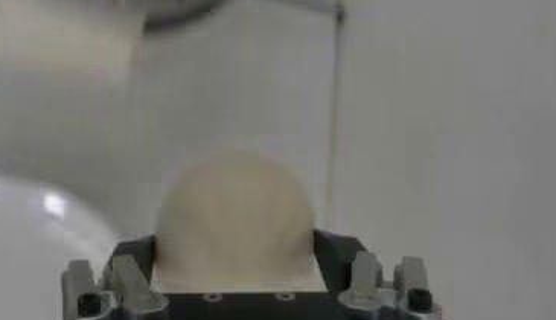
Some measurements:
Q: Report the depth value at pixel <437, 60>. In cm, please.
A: About 49.4 centimeters.
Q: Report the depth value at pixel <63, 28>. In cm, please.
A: 26.6 centimeters.
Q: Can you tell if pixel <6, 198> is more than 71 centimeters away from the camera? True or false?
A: False
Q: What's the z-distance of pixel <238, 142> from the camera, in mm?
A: 544 millimeters.
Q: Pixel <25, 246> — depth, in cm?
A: It's roughly 42.0 centimeters from the lens.
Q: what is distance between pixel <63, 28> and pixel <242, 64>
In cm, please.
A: 29.7 centimeters
